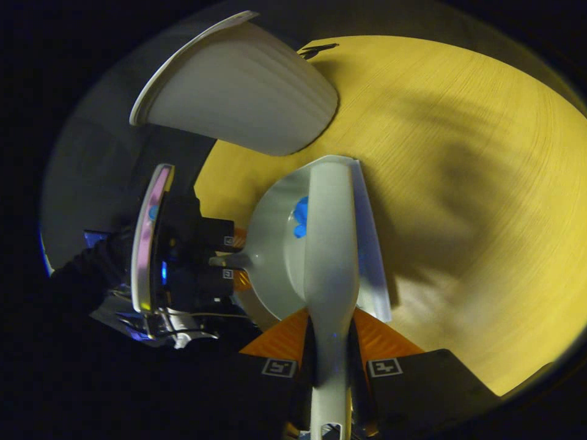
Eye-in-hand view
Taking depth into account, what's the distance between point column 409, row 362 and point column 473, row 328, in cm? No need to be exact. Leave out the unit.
17
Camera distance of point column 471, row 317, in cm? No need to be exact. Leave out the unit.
12
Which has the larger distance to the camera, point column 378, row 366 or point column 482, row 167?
point column 482, row 167
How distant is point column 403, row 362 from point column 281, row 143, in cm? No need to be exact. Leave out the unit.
29
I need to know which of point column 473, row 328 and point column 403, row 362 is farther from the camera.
point column 473, row 328
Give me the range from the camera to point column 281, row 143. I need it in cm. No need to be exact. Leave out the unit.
26
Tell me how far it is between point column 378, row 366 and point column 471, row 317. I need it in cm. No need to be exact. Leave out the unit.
17
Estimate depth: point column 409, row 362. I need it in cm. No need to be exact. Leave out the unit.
5
